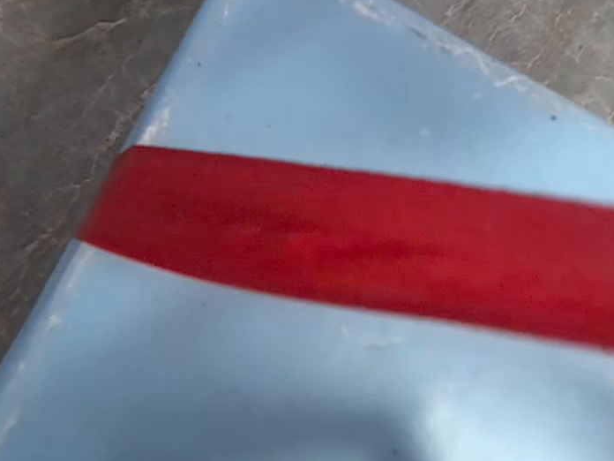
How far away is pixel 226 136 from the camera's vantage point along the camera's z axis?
10.6 cm

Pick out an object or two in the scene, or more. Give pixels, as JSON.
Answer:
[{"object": "light blue box", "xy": [288, 392]}]

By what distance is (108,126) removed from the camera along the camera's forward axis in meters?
0.182

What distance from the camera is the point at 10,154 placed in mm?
176

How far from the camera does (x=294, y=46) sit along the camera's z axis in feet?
0.358

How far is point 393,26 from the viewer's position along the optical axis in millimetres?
112

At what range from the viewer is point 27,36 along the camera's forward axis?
0.592ft

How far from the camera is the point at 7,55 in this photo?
0.586 ft

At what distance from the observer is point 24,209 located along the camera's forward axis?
175mm
